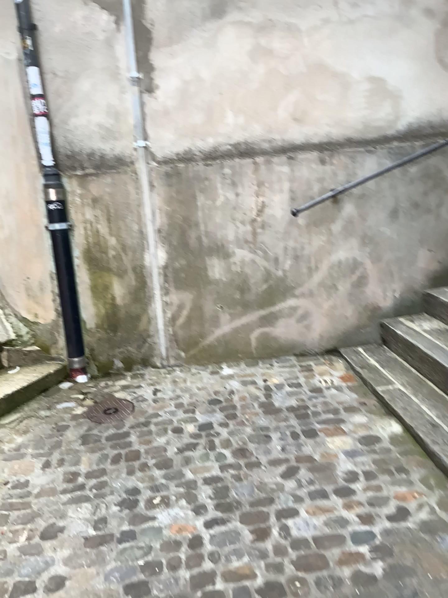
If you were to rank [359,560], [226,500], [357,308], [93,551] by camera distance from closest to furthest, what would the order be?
1. [359,560]
2. [93,551]
3. [226,500]
4. [357,308]

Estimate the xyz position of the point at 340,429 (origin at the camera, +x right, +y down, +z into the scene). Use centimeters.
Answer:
(57, 66, 240)

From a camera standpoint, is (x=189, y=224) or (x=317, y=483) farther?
(x=189, y=224)

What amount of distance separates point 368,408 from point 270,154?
1623 mm

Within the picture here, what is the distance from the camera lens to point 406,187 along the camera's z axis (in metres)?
3.18

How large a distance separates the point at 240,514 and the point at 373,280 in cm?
188

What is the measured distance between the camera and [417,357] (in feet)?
9.18

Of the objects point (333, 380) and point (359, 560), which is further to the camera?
point (333, 380)

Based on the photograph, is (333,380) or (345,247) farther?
(345,247)

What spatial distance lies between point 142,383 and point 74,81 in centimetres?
186

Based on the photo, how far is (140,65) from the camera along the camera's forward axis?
9.77 feet

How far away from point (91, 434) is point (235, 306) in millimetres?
1225

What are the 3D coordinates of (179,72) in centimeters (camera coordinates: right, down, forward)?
(-26, -133, 302)

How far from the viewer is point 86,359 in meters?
3.19

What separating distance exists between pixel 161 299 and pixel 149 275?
167 mm

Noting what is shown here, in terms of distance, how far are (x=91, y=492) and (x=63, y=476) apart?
0.19 metres

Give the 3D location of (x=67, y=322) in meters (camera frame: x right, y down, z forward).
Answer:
(-0.98, 0.19, 3.14)

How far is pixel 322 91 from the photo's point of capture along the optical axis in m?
3.09

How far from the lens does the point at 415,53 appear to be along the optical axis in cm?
310

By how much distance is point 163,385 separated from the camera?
9.75ft

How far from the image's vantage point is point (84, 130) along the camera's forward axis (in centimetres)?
303

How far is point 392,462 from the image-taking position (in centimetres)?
215

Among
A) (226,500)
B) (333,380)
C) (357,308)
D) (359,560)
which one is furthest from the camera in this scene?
(357,308)
